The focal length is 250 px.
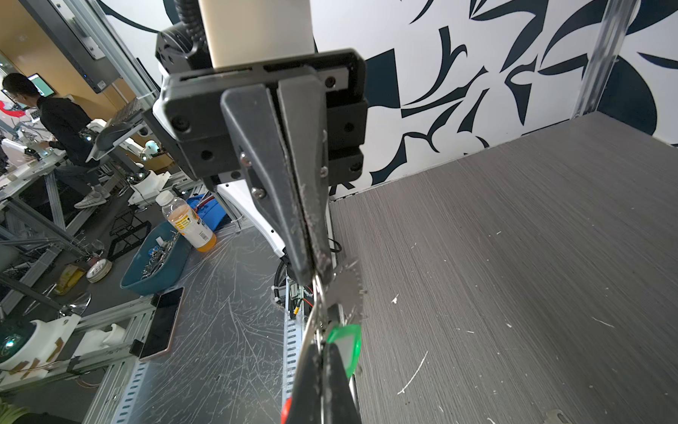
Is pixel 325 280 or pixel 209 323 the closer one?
pixel 325 280

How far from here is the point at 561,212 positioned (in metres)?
0.528

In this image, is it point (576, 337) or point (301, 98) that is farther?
point (576, 337)

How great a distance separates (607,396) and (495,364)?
0.381ft

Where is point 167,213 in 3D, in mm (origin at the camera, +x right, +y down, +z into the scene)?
(-466, 4, 655)

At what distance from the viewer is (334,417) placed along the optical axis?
0.207 feet

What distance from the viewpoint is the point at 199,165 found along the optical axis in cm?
13.3

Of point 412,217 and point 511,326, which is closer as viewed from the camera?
point 511,326

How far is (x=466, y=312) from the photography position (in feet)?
1.482

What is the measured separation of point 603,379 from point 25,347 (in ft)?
3.738

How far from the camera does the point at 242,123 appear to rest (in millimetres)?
100

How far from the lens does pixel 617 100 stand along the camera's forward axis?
662 millimetres

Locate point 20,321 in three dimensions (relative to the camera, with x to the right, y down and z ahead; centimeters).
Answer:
(-82.9, 26.6, 60.0)

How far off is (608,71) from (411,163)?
48.2cm

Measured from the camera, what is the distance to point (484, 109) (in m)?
0.710

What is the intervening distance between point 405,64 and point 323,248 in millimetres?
639

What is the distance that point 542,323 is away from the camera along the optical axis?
414mm

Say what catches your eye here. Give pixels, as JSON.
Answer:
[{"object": "green key tag", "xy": [349, 345]}]
